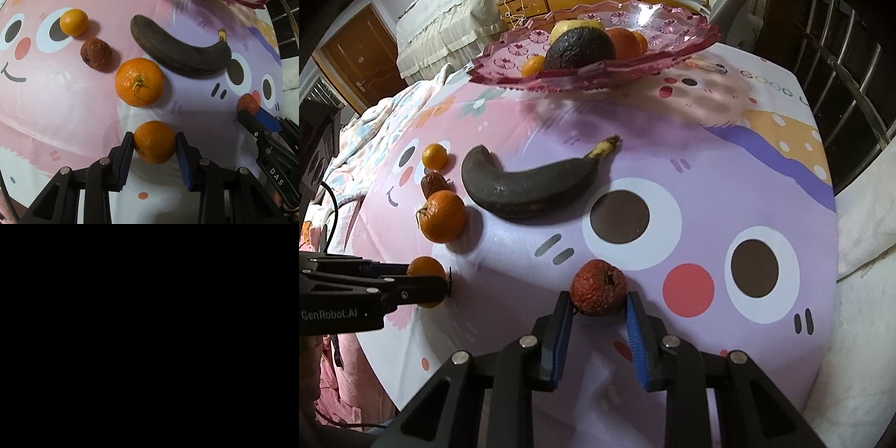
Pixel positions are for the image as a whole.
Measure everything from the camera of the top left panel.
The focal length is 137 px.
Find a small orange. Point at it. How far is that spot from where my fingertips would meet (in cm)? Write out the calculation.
Where the fingertips would meet: at (152, 137), depth ≈ 13.1 cm
Small orange: at (154, 141), depth ≈ 10.8 cm
Forward = object depth − fingertip depth = 10.8 − 13.1 = -2.3 cm
Right of the fingertips ≈ 0.2 cm
Down from the fingertips ≈ -0.2 cm
Distance = √(forward² + right² + down²) = √((-2.3)² + 0.2² + (-0.2)²) = 2.3 cm
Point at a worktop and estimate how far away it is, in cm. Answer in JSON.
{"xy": [64, 106], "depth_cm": 12.5}
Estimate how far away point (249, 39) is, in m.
0.187
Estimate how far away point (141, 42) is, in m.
0.126
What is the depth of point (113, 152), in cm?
9.4
